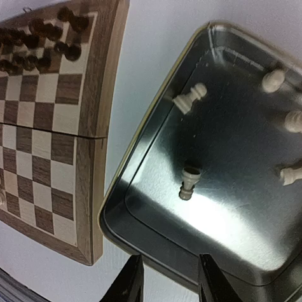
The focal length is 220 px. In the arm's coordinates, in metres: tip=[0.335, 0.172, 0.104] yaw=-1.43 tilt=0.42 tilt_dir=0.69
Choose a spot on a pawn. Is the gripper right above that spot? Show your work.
Pawn: at (189, 98)
Going straight down, the gripper lands at: (197, 197)
Gap right in the image ≈ -0.003 m
Gap up in the image ≈ 0.086 m
Image right, in the arm's axes = (cos(yaw), sin(yaw)) = (cos(-1.43), sin(-1.43)) = (0.140, -0.990)
Image up, in the arm's axes = (-sin(yaw), cos(yaw)) = (0.990, 0.140)
Move = gap right * image right + gap up * image up = -0.003 * (0.140, -0.990) + 0.086 * (0.990, 0.140) = (0.085, 0.015) m
New position = tip + move = (0.335, 0.172) + (0.085, 0.015) = (0.420, 0.187) m
Distance to move = sqrt(0.085^2 + 0.015^2) = 0.086 m
Lined up (within 0.02 m)? 0.086 >= 0.02, so no
